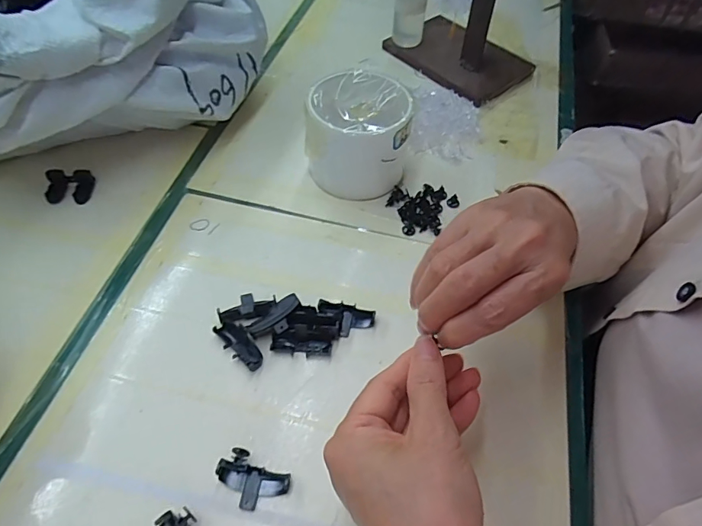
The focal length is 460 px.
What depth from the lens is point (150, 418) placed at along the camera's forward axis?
0.289 meters

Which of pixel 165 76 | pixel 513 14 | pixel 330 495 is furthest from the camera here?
pixel 513 14

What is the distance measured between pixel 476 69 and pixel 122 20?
0.359 m

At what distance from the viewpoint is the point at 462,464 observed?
0.198 meters

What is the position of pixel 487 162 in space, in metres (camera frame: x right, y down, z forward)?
(0.131, -0.096, 0.437)

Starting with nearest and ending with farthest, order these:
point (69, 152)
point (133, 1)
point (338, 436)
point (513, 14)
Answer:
point (338, 436) < point (133, 1) < point (69, 152) < point (513, 14)

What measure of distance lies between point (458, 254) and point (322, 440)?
14.1cm

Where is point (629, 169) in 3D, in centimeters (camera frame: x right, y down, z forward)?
(19.6, -6.6, 32.2)

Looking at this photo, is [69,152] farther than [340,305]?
Yes

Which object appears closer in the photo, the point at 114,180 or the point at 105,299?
the point at 105,299

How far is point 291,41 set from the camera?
55.9cm

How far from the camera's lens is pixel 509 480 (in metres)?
0.273

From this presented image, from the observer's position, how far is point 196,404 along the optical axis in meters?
0.294

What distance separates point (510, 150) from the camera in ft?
1.478

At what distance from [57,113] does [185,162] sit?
11.8 cm

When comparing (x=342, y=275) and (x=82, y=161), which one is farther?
(x=82, y=161)

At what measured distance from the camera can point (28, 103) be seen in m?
0.306

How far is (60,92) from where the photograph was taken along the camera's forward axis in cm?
31.7

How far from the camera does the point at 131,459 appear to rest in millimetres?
274

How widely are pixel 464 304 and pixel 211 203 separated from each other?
25.3 centimetres

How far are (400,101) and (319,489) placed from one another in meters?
0.292

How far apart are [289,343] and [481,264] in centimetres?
14.8

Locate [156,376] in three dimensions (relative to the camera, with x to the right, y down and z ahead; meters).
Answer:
(-0.128, 0.075, 0.302)
